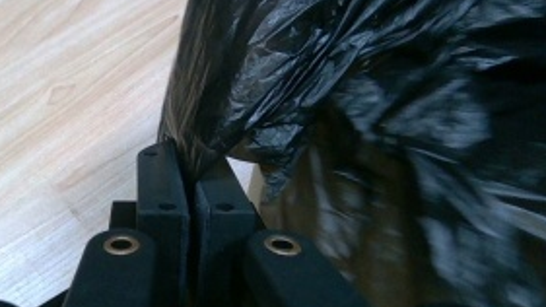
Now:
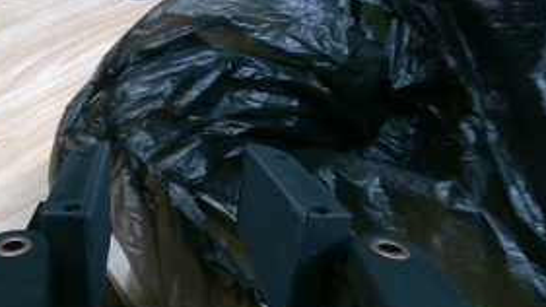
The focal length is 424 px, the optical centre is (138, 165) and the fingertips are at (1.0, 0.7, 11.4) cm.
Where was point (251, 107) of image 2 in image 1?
[519, 18]
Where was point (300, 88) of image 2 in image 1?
out of view
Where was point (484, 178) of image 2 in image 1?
out of view
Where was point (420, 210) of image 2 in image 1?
out of view
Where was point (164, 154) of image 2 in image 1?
[402, 105]
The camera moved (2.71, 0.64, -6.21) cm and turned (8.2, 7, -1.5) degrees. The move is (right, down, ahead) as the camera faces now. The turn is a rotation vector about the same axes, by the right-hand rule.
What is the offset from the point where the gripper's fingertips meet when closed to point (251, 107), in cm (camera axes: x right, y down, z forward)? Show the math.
In image 1: (519, 18)
Lens distortion: small
Corrected for the turn = (519, 18) rotated by (-8.2, -7, 1.5) degrees = (426, 101)
Disparity in x = 426 - 251 = 175 px
Pixels from centre = 426 - 138 = 288 px
Depth = (focal length · move right - pixels from centre · move ahead) / disparity = (424 · 2.71 - 288 · (-6.21)) / 175 = (1149.04 - (-1788.48)) / 175 = 2937.52 / 175 = 16.8 cm
Right of the camera = (x - centre x) · depth / focal length = (251 - 138) · 16.8 / 424 = 4.5 cm
Down from the camera = (y - centre y) · depth / focal length = (107 - 165) · 16.8 / 424 = -2.3 cm
Offset = (right, down, depth) - fingertips = (4.5, -2.3, 16.8) - (1.0, 0.7, 11.4) = (3.5, -3.0, 5.4) cm
If I closed now, would that point be between the fingertips? no
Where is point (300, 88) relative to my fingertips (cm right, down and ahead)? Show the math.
In image 1: out of view, so can't triangulate
Depth by eye ≈ 16.9 cm
Right of the camera = (x - centre x) · depth / focal length = (300 - 138) · 16.9 / 424 = 6.5 cm
Down from the camera = (y - centre y) · depth / focal length = (88 - 165) · 16.9 / 424 = -3.1 cm
Offset = (right, down, depth) - fingertips = (6.5, -3.1, 16.9) - (1.0, 0.7, 11.4) = (5.5, -3.8, 5.5) cm
If I closed now, would that point be between the fingertips? no
